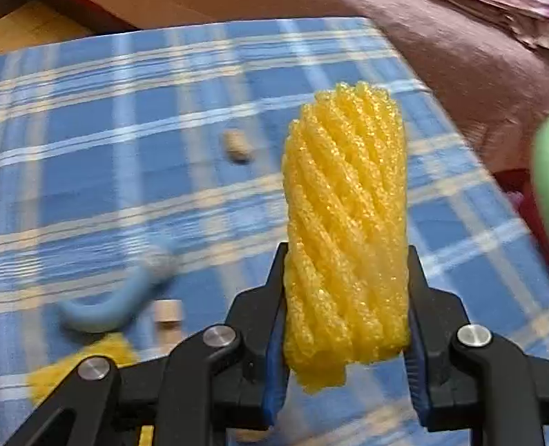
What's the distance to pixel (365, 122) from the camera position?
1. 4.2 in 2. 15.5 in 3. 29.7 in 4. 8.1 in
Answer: 1.
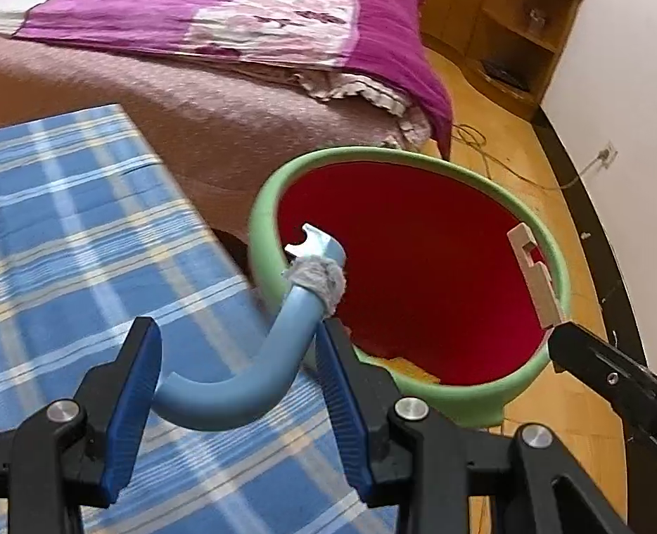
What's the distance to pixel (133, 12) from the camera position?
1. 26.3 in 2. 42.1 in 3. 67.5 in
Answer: 1.
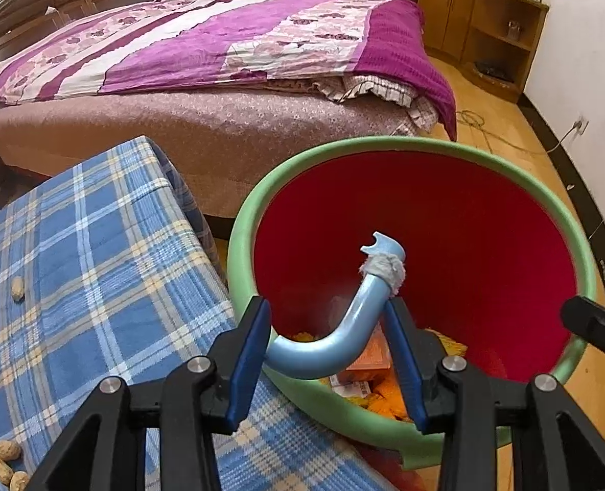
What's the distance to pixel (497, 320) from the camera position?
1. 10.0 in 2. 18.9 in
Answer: 1.
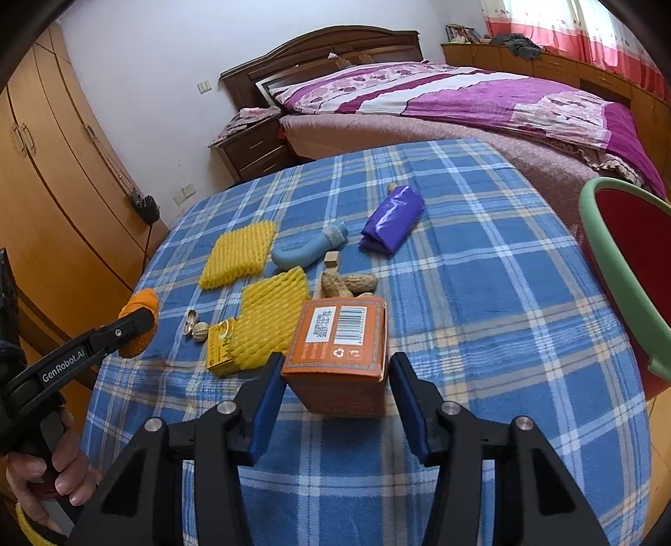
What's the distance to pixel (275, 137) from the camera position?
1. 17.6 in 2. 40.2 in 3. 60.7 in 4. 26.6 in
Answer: 3.
